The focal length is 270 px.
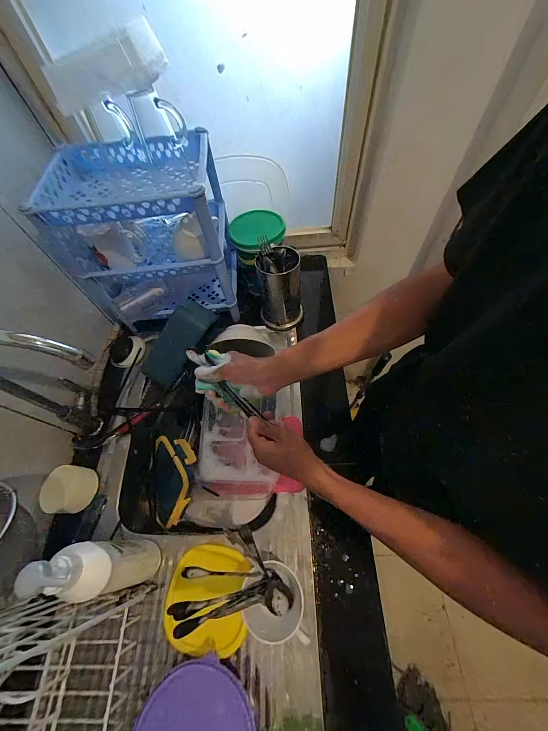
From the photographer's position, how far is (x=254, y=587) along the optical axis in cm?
41.4

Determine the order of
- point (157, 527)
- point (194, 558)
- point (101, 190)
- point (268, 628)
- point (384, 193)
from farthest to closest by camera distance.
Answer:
point (384, 193) > point (157, 527) > point (101, 190) > point (194, 558) > point (268, 628)

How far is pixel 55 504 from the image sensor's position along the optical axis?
0.479 m

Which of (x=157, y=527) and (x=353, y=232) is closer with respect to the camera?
(x=157, y=527)

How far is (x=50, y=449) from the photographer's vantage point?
53.4cm

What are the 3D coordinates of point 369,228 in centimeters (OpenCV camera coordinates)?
(26.3, -37.8, 75.4)

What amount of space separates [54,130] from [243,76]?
0.390 metres

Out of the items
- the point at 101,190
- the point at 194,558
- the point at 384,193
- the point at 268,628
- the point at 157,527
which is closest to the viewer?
the point at 268,628

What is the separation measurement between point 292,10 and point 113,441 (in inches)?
32.77

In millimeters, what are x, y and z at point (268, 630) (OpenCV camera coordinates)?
(-7, 385, 397)

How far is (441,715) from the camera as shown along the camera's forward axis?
874 millimetres

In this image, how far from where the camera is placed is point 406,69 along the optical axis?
495 mm

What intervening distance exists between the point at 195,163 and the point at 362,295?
0.586m

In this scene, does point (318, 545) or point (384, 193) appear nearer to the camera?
point (318, 545)

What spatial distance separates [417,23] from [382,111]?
11.5 cm

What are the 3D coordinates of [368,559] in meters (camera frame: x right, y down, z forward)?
(0.161, 0.331, 0.466)

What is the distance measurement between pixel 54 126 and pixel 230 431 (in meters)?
0.702

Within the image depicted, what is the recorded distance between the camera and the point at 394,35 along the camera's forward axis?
448 millimetres

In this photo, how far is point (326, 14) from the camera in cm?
48.8

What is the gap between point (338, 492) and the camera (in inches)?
13.68

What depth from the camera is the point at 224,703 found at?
351 millimetres

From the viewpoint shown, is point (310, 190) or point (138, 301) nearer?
point (138, 301)

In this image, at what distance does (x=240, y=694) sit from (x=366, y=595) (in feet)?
0.722
